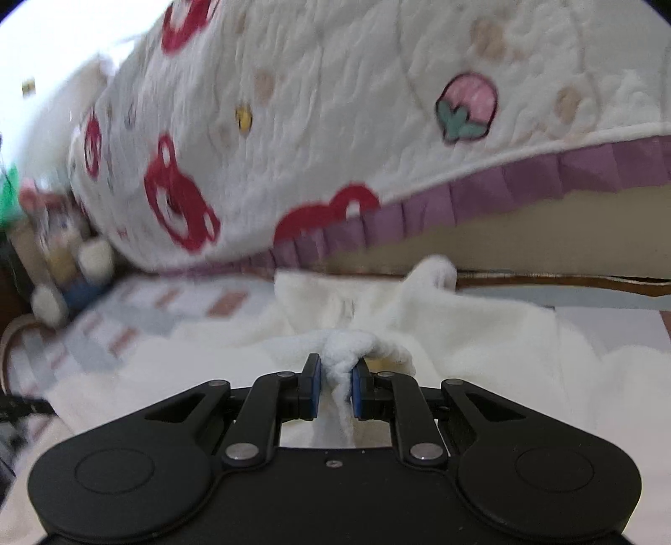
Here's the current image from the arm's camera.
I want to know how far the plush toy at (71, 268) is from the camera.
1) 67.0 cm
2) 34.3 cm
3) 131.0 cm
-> 1) 67.0 cm
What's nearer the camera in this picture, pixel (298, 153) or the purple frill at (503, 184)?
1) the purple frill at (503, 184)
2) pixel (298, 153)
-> 1) the purple frill at (503, 184)
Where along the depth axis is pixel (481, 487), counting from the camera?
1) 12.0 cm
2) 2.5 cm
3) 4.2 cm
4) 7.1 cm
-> 3) 4.2 cm
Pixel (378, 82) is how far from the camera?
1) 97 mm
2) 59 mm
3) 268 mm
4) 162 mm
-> 3) 268 mm
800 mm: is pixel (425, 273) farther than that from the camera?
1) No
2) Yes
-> 1) No
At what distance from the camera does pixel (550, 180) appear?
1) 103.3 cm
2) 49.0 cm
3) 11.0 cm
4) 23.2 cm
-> 4) 23.2 cm
